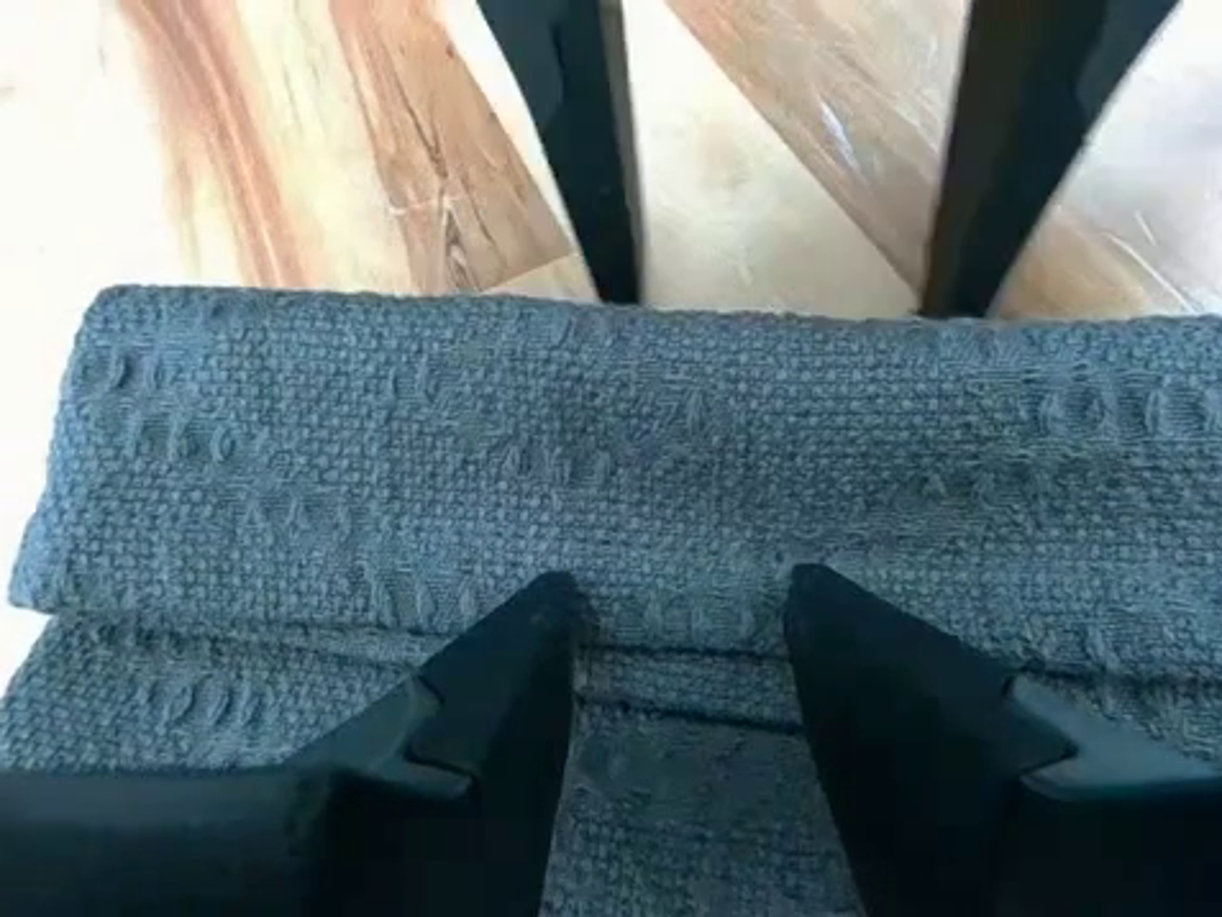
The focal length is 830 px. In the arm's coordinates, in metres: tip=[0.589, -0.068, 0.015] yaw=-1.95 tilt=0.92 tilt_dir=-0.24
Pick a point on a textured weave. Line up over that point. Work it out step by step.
Textured weave: pixel (1125, 495)
Spot straight below the gripper: (693, 612)
Offset right in the image ≈ 0.058 m
Offset up in the image ≈ 0.012 m
Image right, in the arm's axes = (cos(yaw), sin(yaw)) = (cos(-1.95), sin(-1.95)) = (-0.370, -0.929)
Image up, in the arm's axes = (-sin(yaw), cos(yaw)) = (0.929, -0.370)
Move = offset right × image right + offset up × image up = 0.058 × (-0.370, -0.929) + 0.012 × (0.929, -0.370) = (-0.010, -0.058) m
Target = tip + move = (0.589, -0.068) + (-0.010, -0.058) = (0.579, -0.126) m
Distance to move = √((-0.010)² + (-0.058)²) = 0.059 m
Lined up already (within 0.02 m)? 0.059 ≥ 0.02, so no
